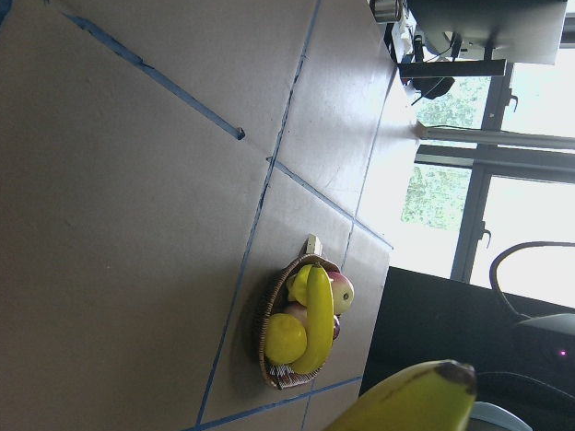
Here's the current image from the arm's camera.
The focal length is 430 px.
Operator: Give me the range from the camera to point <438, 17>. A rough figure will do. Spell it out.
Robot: one hundred two centimetres
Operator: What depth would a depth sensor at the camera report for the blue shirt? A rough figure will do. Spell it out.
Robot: not in frame
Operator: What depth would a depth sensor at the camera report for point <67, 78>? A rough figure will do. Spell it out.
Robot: thirty-five centimetres
